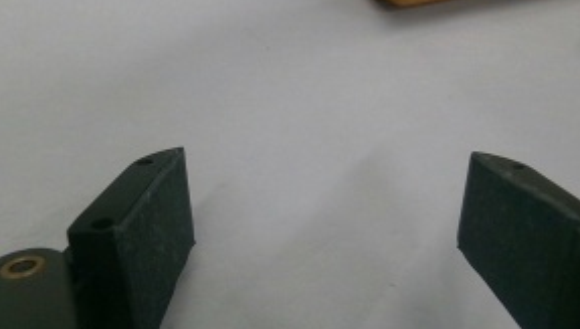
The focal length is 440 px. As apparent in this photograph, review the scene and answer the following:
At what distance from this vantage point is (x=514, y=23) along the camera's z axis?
0.177 metres

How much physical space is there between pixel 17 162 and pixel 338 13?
0.115 meters

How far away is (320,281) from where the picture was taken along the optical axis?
111 millimetres

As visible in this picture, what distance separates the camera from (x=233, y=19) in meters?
0.152

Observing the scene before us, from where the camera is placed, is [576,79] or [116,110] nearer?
[116,110]

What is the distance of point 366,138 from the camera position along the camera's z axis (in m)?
0.137

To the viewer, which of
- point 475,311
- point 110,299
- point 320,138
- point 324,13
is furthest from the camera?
point 324,13

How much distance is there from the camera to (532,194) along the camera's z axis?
0.073 m

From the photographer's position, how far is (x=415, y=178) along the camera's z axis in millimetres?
132

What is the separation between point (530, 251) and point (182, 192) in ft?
0.218

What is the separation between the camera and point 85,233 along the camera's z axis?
0.063m

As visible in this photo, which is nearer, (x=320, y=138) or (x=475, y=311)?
(x=475, y=311)

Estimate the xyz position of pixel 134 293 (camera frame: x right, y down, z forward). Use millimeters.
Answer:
(-24, 20, 66)

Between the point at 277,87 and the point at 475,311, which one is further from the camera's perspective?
the point at 277,87

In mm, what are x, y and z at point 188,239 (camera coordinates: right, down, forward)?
(-22, 16, 95)

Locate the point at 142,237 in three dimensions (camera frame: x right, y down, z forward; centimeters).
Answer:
(-2.4, 1.2, 7.1)

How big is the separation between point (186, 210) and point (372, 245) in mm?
53

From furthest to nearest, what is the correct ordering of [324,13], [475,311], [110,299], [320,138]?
[324,13] > [320,138] > [475,311] > [110,299]

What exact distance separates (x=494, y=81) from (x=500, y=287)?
0.328ft

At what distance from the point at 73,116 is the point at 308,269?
0.077 metres

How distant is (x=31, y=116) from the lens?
0.121 metres

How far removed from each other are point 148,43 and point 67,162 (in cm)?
4.7

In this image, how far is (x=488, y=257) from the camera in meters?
0.086
